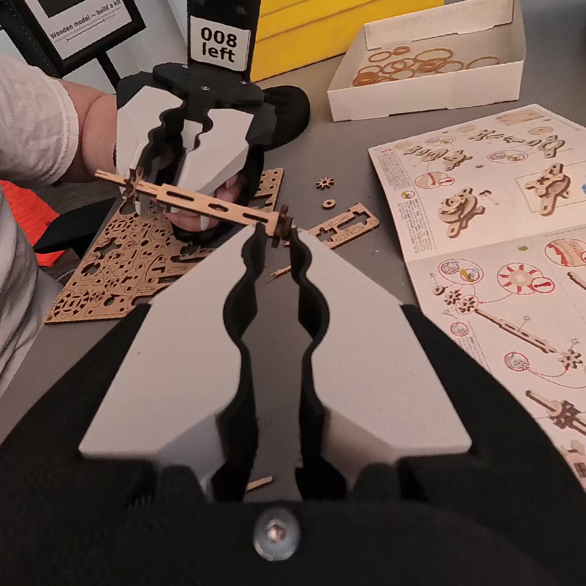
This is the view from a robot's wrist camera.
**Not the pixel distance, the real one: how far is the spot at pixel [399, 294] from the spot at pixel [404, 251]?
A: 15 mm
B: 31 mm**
B

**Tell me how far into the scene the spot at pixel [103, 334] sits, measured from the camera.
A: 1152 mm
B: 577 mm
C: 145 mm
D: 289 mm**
D

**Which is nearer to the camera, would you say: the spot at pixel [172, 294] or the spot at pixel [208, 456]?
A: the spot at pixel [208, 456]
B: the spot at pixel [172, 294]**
A

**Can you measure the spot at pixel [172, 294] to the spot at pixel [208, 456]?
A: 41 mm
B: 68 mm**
A

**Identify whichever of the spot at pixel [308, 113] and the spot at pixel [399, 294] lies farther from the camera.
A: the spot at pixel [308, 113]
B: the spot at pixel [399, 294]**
A

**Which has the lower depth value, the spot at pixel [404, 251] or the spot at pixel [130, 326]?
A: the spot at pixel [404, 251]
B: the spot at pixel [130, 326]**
B

